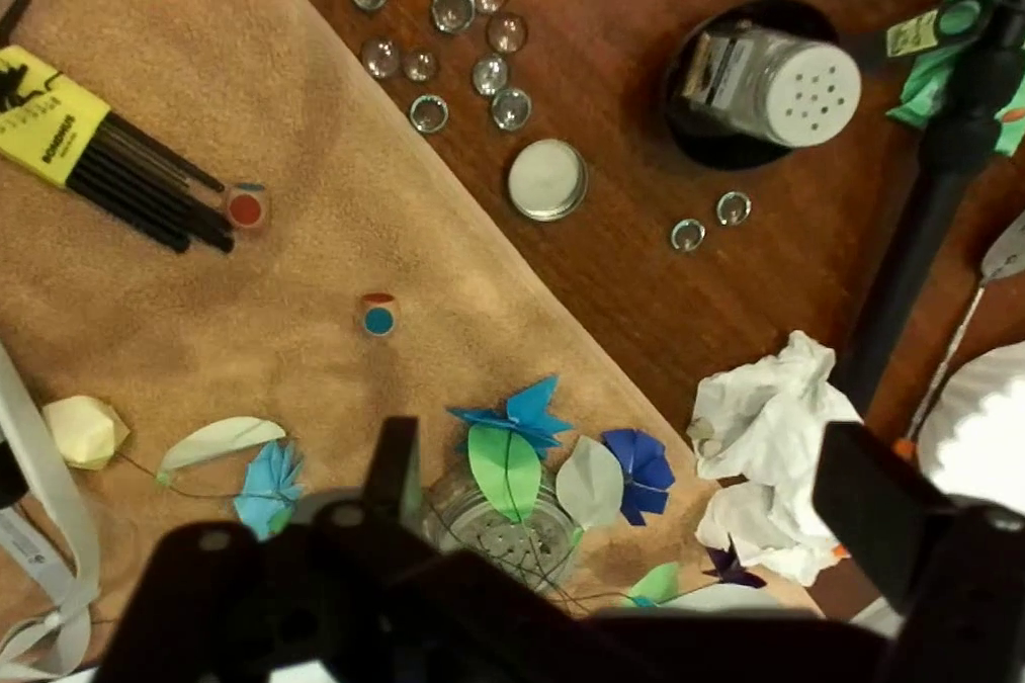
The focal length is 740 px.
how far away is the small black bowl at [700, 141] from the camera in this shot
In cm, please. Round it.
38 centimetres.
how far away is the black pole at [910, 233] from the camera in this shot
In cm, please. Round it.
42 centimetres.
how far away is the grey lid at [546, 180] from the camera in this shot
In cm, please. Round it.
41 centimetres.
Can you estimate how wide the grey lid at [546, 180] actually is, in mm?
45 millimetres.
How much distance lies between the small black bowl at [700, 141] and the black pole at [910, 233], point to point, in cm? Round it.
14 centimetres.
